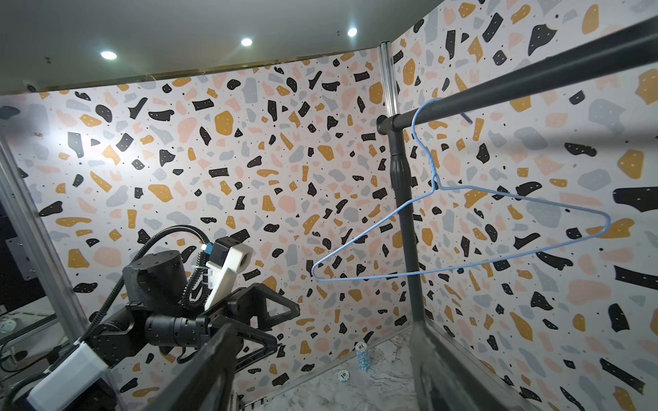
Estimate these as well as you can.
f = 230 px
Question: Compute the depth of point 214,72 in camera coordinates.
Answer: 662 mm

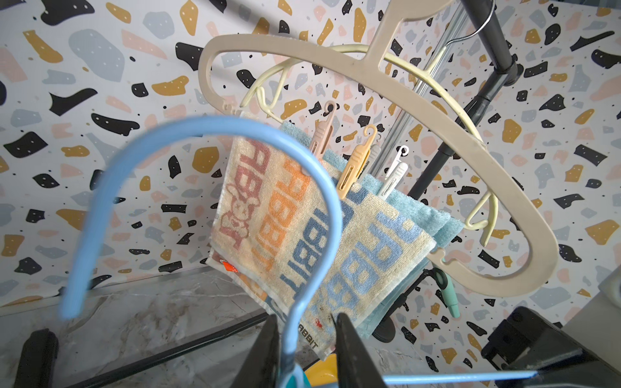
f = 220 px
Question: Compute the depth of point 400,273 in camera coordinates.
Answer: 226 mm

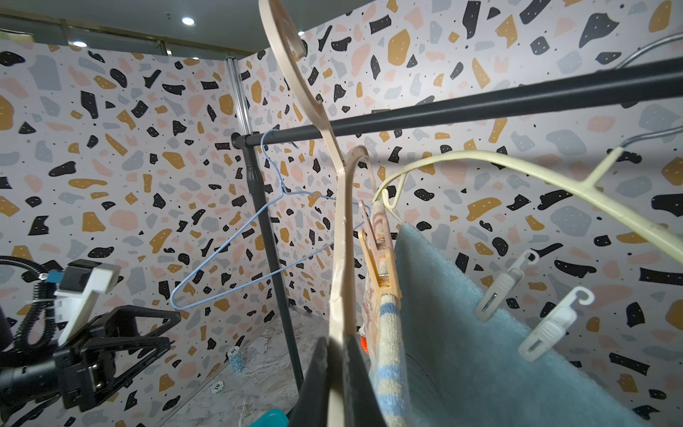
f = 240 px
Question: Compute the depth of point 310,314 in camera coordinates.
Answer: 1033 mm

